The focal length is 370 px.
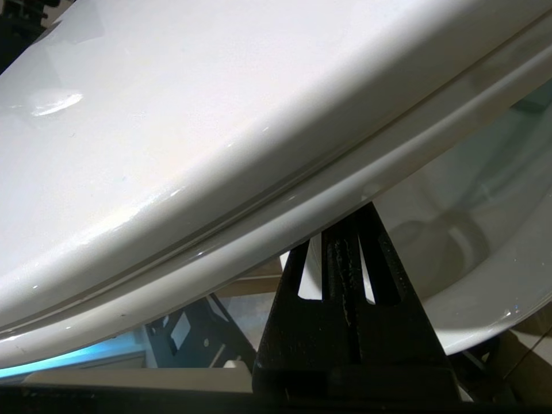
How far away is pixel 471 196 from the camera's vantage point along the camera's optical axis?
0.39 metres

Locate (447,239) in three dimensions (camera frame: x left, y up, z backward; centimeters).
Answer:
(-18.7, -3.5, -39.3)

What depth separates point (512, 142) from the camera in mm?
366

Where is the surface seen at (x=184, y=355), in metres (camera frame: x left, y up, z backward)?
(0.138, -0.226, -0.575)

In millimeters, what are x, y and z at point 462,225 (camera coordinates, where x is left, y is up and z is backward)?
(-201, -19, -386)

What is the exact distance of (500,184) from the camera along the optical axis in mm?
363

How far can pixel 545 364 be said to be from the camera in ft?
1.85

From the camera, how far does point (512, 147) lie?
365 millimetres

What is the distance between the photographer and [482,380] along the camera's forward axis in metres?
0.44

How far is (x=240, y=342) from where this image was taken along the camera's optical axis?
51.8 centimetres

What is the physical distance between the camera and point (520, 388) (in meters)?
0.60

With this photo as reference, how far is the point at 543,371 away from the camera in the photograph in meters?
0.56
